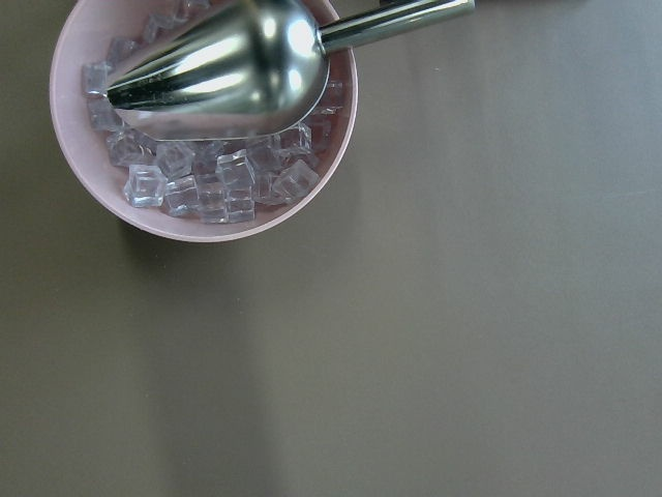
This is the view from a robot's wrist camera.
How much more depth does the spot at column 517, row 432 have than the spot at column 268, row 163?
[A] 6.4cm [B] 3.3cm
[A] 6.4cm
How much more depth does the spot at column 224, row 396 have than the spot at column 154, row 177?
[A] 4.1cm [B] 6.0cm
[B] 6.0cm
Is the spot at column 124, row 148 more than 79cm from where the picture was taken?
[A] Yes [B] No
[B] No
How much distance separates the camera from the spot at column 183, row 168?
[A] 23.3cm [B] 34.7cm
[B] 34.7cm
Tell me how far into the scene the spot at column 249, row 195 sits, measured from the camera.
[A] 153.3cm [B] 73.7cm [C] 17.0cm [D] 35.4cm
[D] 35.4cm
Work out how far the spot at column 517, row 432 is from the spot at column 224, row 396.
[A] 13.6cm [B] 25.1cm
[B] 25.1cm
